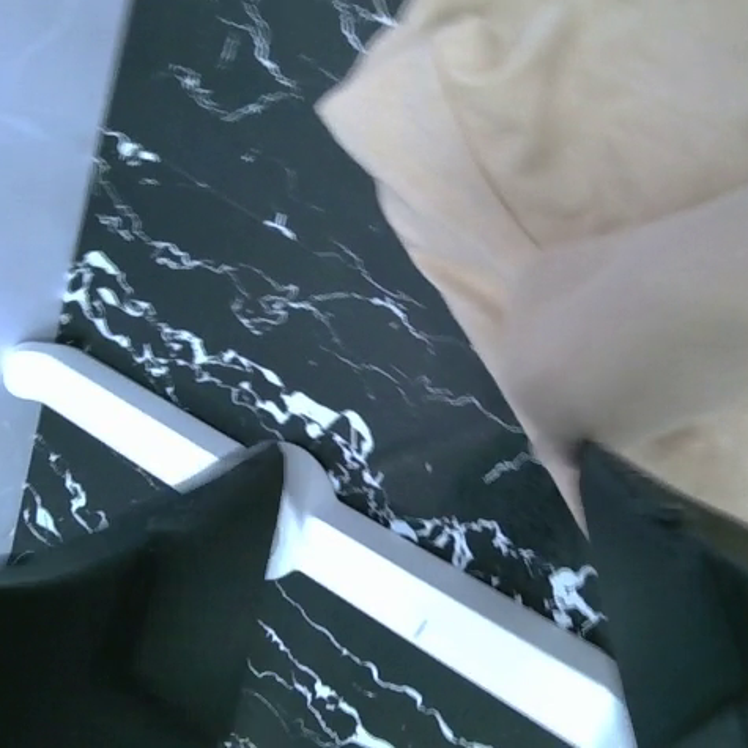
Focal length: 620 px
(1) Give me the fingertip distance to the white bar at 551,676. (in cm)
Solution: About 12.2 centimetres.
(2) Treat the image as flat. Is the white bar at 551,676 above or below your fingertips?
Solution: Below.
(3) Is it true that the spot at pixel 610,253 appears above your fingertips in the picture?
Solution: Yes.
